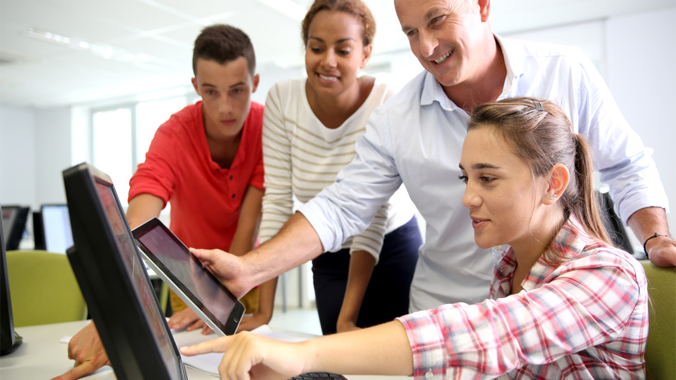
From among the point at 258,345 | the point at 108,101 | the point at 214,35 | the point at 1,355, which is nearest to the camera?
the point at 258,345

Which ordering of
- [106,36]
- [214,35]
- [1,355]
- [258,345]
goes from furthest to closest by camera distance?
1. [106,36]
2. [214,35]
3. [1,355]
4. [258,345]

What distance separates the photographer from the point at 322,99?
169 centimetres

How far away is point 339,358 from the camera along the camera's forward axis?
64cm

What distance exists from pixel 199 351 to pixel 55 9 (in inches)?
180

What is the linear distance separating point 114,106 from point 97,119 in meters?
0.52

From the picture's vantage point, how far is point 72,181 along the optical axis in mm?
437

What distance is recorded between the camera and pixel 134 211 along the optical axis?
5.16 ft

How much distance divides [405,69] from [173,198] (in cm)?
430

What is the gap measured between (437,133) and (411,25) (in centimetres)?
30

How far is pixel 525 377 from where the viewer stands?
0.90m

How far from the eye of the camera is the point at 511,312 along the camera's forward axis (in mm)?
723

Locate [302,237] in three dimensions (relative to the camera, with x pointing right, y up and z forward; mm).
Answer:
(-93, -126, 1271)

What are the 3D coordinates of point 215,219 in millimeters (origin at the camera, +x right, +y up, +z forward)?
(-485, -116, 1913)

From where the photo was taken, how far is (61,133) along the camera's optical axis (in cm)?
884

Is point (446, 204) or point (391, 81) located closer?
point (446, 204)

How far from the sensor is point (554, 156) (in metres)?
0.99

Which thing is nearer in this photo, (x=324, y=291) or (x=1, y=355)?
(x=1, y=355)

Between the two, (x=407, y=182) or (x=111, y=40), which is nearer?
(x=407, y=182)

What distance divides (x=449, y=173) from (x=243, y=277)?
0.61m

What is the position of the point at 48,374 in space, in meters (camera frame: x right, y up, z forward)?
(-0.63, -0.40, 1.06)

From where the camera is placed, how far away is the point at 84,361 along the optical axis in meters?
1.03

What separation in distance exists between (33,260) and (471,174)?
169 centimetres
